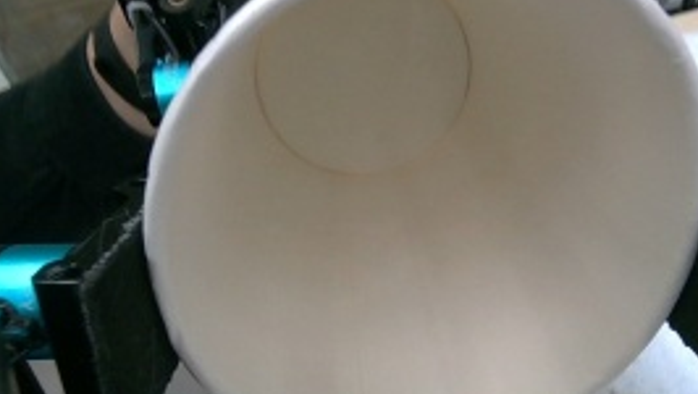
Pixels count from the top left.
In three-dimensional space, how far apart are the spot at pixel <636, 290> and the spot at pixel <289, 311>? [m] ~0.061 meters
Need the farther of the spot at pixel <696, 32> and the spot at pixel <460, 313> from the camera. the spot at pixel <696, 32>
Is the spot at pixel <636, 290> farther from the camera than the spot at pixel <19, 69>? no
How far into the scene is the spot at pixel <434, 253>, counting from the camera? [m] ~0.134 meters
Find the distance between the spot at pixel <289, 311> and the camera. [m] ~0.106 meters
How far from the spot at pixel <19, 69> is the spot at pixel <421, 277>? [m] ~2.980 meters
